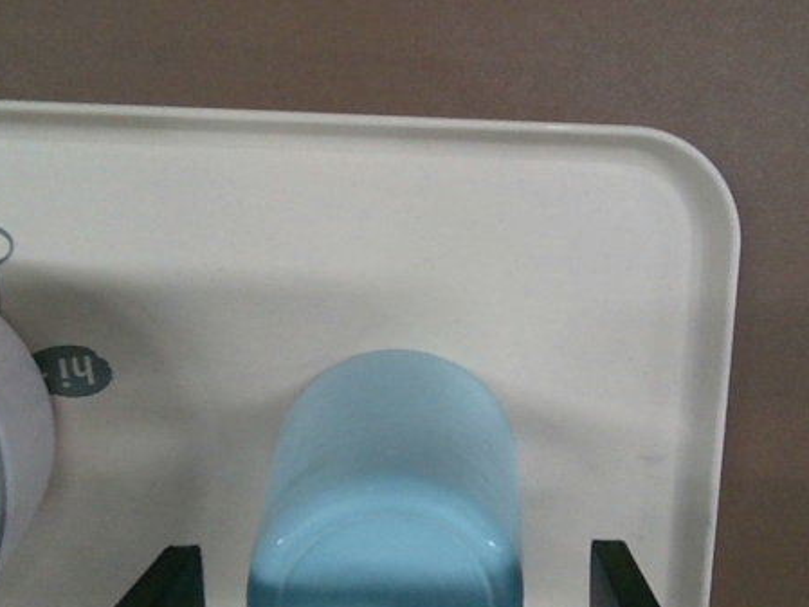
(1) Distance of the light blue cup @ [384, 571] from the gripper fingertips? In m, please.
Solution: 0.034 m
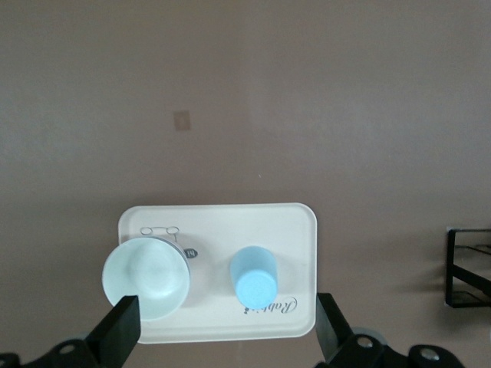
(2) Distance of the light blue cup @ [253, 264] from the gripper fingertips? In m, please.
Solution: 0.248 m
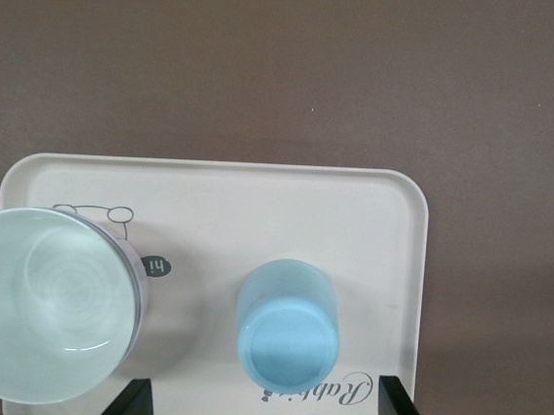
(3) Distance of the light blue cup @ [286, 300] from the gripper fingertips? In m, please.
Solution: 0.052 m
